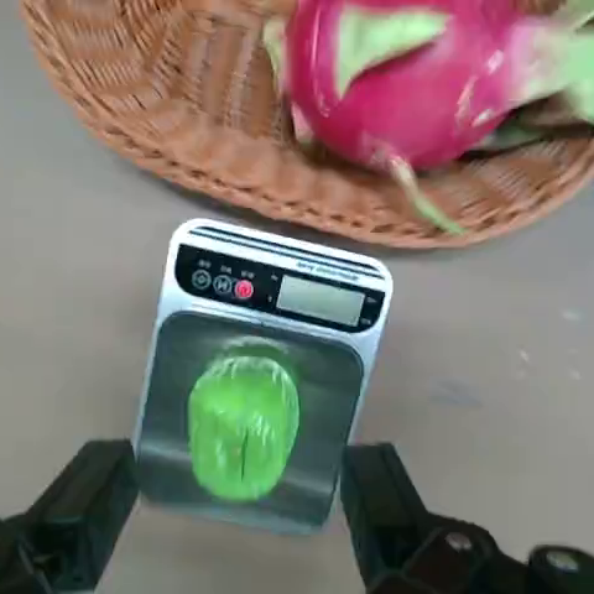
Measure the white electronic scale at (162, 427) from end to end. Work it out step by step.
Physical span ≈ 20.0 cm
Opposite edges: (223, 519), (288, 238)
Apparent span = sqrt((288 - 223)^2 + (519 - 238)^2) = 288 px
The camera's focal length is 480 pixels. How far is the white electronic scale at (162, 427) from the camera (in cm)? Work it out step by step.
Depth = focal length * physical span / apparent span = 480 * 20.0 / 288 = 33.3 cm
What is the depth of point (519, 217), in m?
0.26
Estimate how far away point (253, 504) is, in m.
0.33
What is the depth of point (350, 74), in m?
0.20
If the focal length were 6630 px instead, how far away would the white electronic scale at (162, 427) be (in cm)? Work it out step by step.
Depth = focal length * physical span / apparent span = 6630 * 20.0 / 288 = 460.4 cm
